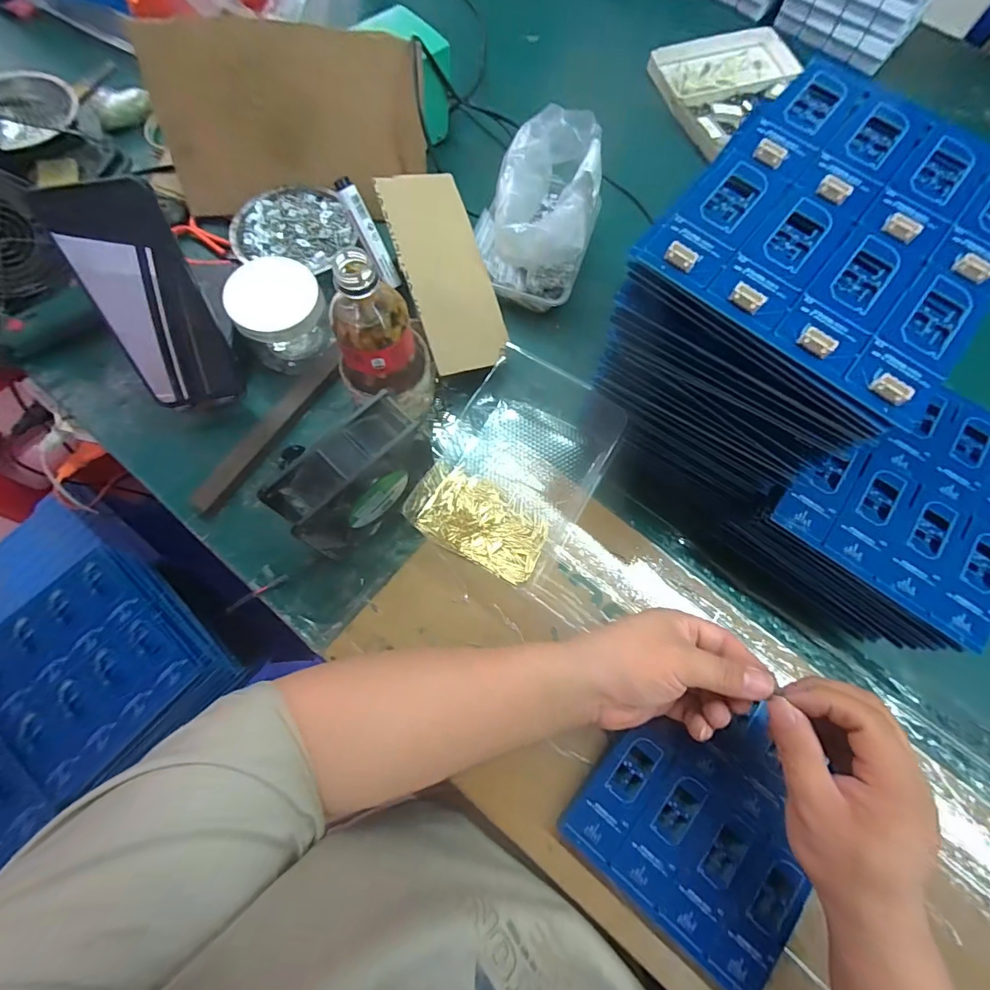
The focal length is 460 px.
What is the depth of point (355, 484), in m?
0.340
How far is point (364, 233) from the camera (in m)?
0.420
